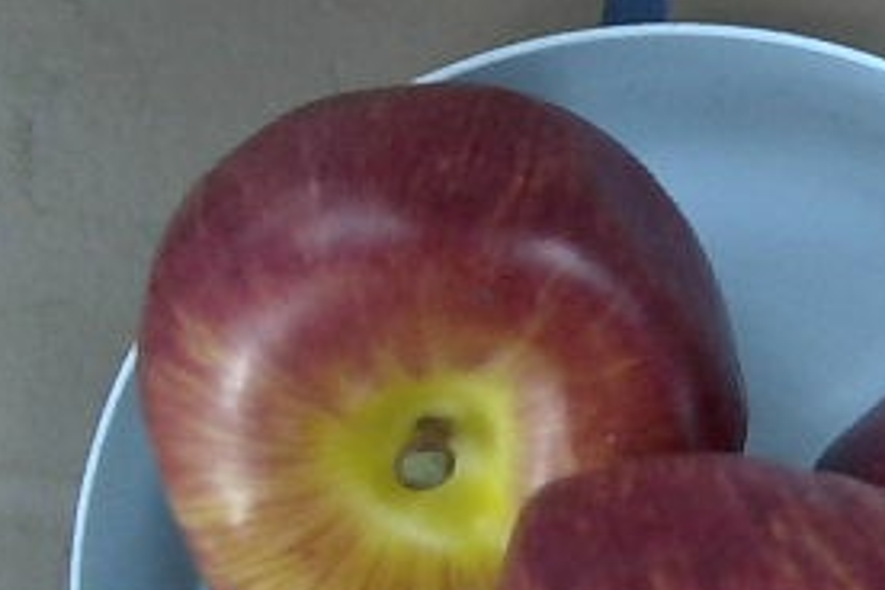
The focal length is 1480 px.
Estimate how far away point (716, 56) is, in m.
0.211
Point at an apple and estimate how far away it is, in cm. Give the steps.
Pixel: (431, 306)
Edges: (197, 560), (637, 158)
Apparent span = √((637 − 197)² + (560 − 158)²) = 596 px
Actual span ≈ 7.0 cm
Depth = focal length × actual span / apparent span = 1480 × 7.0 / 596 = 17.4 cm
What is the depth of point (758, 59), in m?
0.212
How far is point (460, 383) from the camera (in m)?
0.167
